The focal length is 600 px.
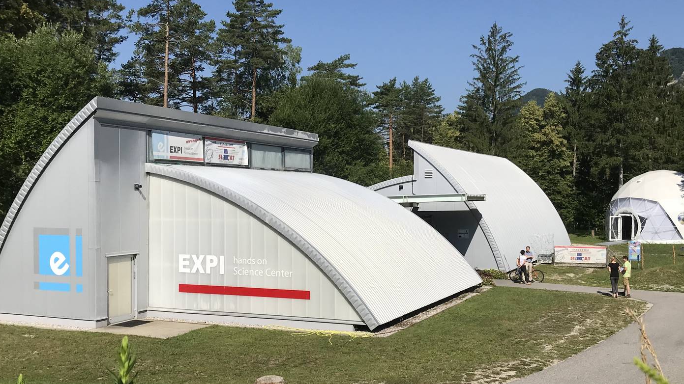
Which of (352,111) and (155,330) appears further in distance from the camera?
(352,111)

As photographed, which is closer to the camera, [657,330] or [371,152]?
[657,330]

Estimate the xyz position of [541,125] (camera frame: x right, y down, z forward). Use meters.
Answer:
(22.79, -7.53, 68.43)

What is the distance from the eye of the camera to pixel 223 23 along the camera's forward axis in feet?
200

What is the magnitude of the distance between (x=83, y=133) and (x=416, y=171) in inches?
700

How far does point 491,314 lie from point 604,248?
14.6 m

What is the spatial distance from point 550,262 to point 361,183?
93.5 ft

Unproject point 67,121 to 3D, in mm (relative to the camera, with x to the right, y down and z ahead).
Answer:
(-14312, -3665, 32376)

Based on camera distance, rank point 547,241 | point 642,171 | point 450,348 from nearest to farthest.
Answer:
point 450,348, point 547,241, point 642,171

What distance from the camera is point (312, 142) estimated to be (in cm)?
2893

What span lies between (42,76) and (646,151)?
49.0 meters

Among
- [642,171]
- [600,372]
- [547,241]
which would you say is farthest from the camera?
[642,171]

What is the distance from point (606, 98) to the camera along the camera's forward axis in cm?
6176

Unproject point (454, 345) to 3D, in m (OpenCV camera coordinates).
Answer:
(2.78, 3.82, 14.75)

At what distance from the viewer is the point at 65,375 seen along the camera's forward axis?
42.6ft

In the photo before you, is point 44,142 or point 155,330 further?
point 44,142

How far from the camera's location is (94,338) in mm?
16575

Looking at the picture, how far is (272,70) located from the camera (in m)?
64.5

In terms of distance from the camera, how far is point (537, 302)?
831 inches

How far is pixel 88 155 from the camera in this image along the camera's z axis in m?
18.4

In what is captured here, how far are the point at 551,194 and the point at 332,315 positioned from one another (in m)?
50.7

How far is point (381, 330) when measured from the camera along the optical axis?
1666cm

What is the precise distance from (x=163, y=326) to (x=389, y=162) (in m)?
57.8
